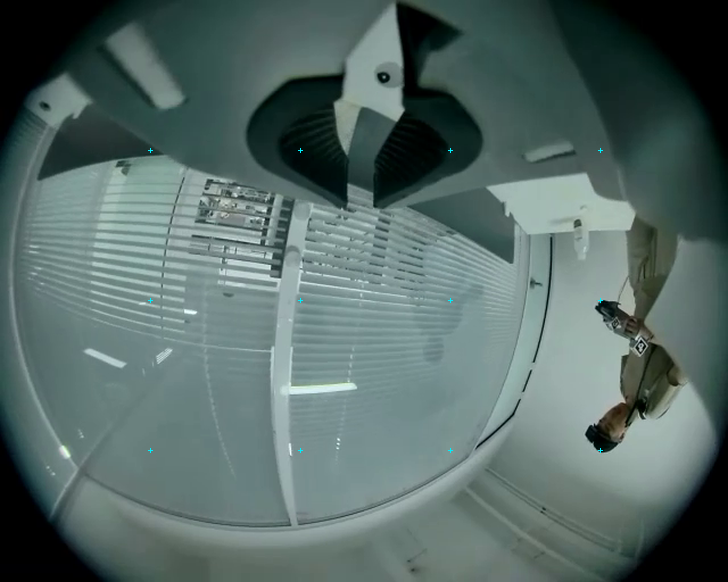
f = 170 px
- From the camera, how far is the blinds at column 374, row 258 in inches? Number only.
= 14.8
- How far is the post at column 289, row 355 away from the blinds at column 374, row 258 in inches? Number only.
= 10.8
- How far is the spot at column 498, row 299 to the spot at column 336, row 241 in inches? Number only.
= 28.7
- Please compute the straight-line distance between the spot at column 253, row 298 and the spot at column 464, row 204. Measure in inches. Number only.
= 23.8
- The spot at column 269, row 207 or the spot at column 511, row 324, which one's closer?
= spot at column 269, row 207
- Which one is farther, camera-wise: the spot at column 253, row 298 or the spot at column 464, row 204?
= spot at column 464, row 204
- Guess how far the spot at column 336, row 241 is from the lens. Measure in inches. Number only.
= 13.2
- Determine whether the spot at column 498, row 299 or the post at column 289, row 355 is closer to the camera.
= post at column 289, row 355
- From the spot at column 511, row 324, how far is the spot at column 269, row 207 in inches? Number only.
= 44.0
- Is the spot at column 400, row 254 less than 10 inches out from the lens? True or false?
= false
